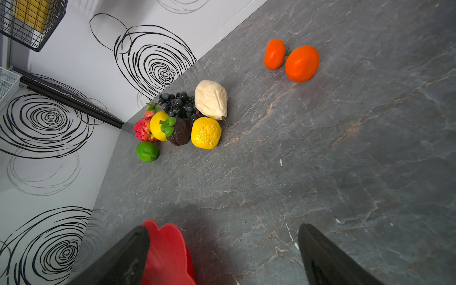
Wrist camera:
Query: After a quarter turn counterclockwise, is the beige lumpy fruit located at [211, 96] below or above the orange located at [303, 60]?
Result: below
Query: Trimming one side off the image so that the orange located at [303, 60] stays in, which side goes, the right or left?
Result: left
